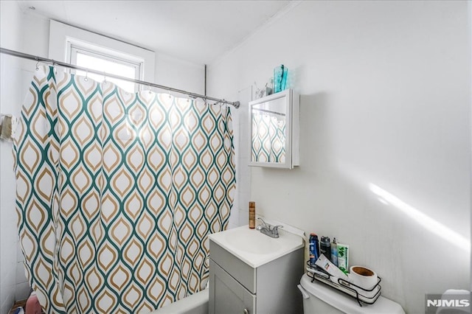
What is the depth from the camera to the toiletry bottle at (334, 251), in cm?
107.8
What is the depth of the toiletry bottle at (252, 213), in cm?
157.8
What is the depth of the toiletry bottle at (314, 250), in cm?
111.1
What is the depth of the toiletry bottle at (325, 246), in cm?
109.9
